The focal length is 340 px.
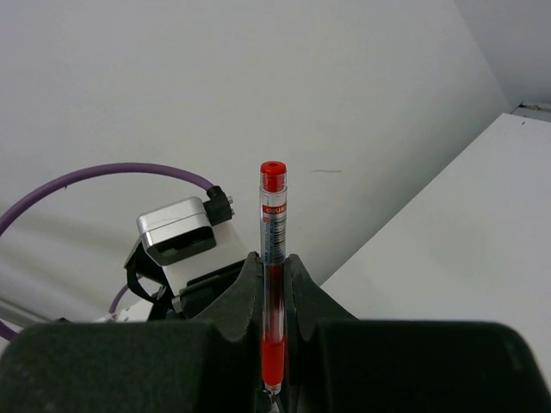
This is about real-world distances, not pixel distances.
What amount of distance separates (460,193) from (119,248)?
0.74 metres

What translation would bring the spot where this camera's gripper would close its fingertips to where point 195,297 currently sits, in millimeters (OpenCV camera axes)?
(-54, 35, 71)

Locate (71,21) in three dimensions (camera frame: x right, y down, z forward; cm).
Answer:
(-36.2, -32.7, 57.7)

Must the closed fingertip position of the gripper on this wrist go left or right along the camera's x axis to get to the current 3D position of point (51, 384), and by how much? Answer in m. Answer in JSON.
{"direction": "left", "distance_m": 0.018}

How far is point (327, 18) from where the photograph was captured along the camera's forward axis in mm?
668

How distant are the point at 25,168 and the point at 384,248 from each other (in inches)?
29.63

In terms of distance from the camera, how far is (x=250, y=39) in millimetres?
651

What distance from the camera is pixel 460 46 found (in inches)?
29.53

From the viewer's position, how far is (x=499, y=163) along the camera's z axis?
66.3 centimetres

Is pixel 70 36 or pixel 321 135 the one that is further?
pixel 321 135

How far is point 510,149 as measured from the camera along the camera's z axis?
0.67 meters

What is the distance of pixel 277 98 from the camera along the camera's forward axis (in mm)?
710

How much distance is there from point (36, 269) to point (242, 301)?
0.85 m

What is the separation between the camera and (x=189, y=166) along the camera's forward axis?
72.7 centimetres

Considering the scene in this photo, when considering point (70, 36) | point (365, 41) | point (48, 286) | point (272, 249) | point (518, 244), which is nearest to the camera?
point (272, 249)

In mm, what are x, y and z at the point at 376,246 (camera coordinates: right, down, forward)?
(215, 81, 766)

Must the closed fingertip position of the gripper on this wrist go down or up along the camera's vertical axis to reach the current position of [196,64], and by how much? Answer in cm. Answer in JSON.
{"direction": "up", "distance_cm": 30.2}

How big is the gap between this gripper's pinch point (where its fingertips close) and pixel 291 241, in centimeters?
71.7

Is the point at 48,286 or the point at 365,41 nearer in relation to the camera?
the point at 365,41

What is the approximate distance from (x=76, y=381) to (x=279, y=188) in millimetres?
87

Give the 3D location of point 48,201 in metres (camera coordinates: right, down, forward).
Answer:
(-0.478, -0.018, 0.688)

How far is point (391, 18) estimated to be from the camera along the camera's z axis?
27.30 inches

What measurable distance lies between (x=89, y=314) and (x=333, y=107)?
2.482 feet

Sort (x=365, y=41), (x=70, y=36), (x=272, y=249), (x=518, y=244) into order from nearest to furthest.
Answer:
1. (x=272, y=249)
2. (x=518, y=244)
3. (x=70, y=36)
4. (x=365, y=41)

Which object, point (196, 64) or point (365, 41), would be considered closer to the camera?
point (196, 64)

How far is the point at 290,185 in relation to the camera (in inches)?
31.46

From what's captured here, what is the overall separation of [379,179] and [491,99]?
0.33m
